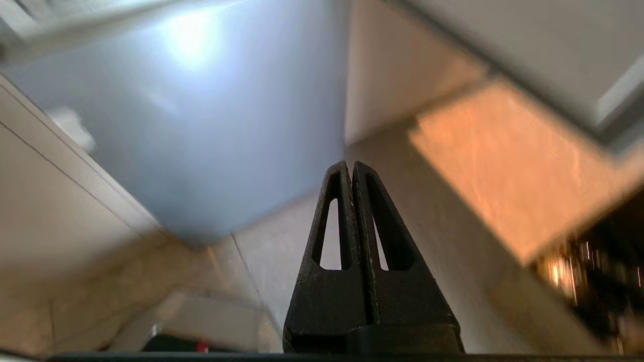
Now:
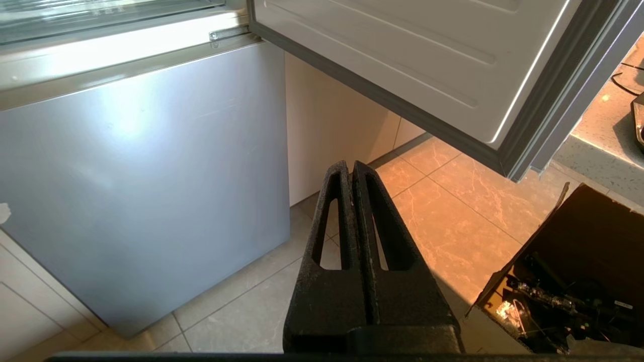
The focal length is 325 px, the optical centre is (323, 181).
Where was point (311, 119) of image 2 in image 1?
[377, 52]
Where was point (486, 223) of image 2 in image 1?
[555, 180]
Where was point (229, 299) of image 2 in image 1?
[281, 227]
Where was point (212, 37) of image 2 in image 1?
out of view
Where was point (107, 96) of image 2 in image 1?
[173, 23]
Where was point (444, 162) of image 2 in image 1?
[519, 106]
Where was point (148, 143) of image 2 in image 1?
[212, 73]
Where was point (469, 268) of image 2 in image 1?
[527, 224]
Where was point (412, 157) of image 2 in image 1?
[482, 98]
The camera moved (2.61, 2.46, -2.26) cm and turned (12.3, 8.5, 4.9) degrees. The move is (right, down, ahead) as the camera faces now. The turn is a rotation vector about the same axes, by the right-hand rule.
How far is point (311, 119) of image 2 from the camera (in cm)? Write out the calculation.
Same point in image 1: (377, 52)
Lens distortion: small
Corrected for the turn = (377, 52) rotated by (-12.3, -8.5, -4.9) degrees = (319, 127)
Shift in x = 319 - 311 = 8 px, too small to triangulate
Depth ≈ 100.1 cm
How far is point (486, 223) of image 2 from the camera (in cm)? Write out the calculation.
Same point in image 1: (555, 180)
Lens distortion: small
Corrected for the turn = (555, 180) rotated by (-12.3, -8.5, -4.9) degrees = (494, 231)
Shift in x = 494 - 486 = 8 px, too small to triangulate
Depth ≈ 133.0 cm
